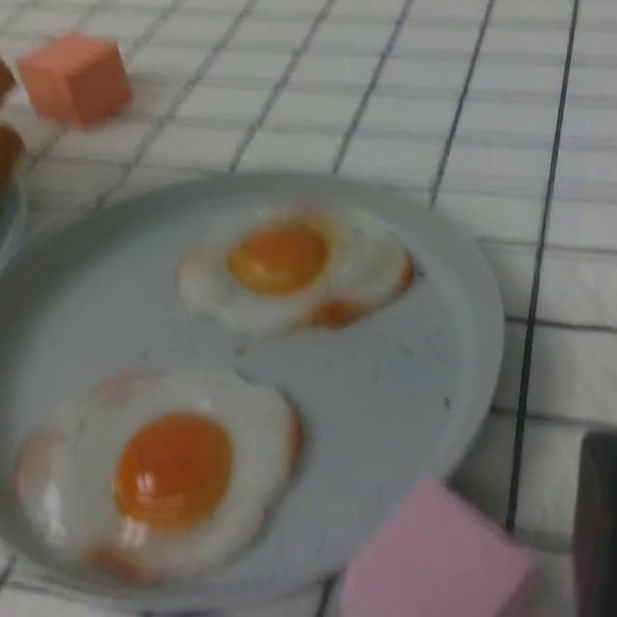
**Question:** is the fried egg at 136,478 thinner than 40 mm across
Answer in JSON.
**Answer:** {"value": false}

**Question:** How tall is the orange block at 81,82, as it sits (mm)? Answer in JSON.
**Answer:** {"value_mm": 31}

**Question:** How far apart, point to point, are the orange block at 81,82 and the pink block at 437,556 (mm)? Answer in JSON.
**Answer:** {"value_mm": 303}

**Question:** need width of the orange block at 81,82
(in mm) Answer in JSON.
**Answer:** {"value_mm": 50}

